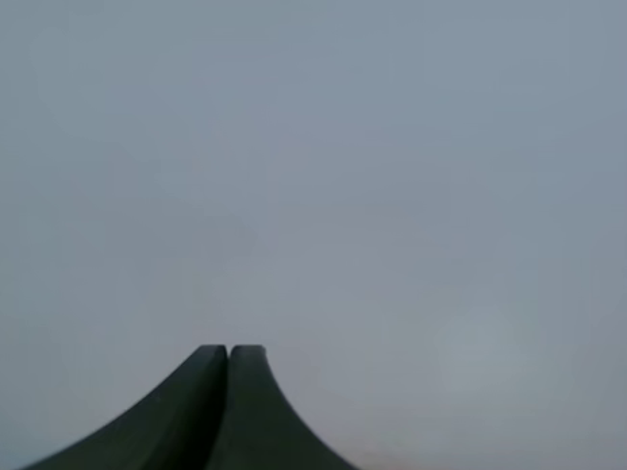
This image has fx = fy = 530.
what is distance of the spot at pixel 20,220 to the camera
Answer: 196 millimeters
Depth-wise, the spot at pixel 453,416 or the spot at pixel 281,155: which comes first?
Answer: the spot at pixel 281,155
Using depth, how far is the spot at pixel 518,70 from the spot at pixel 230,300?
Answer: 138 millimeters
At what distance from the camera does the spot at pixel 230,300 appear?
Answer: 216 millimeters
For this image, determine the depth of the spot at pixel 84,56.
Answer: 141 millimeters
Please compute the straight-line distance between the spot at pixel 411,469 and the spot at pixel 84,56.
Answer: 289 millimeters
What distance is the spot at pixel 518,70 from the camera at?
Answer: 129 millimeters
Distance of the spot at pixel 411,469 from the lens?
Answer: 320 millimeters
